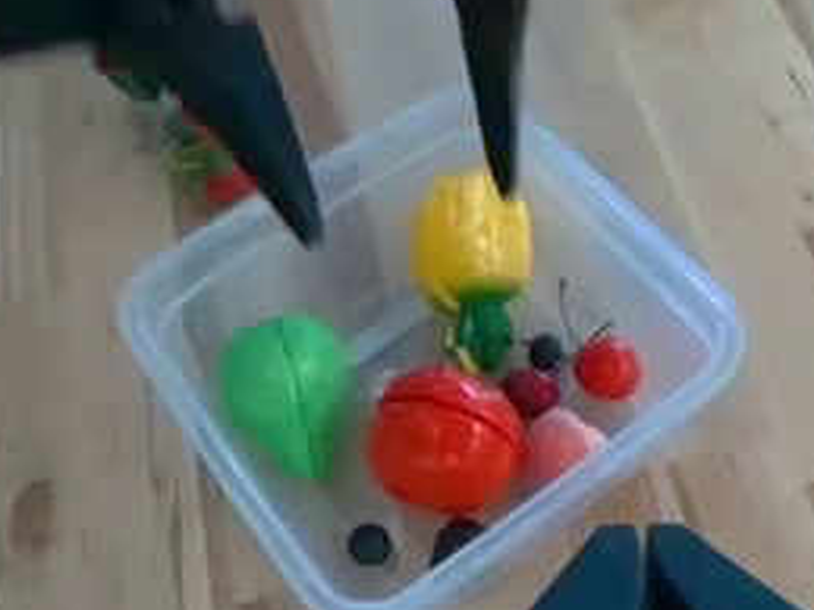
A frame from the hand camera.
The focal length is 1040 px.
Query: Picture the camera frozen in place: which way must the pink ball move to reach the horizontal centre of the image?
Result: Left.
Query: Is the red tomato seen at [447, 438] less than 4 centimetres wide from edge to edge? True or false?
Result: False.
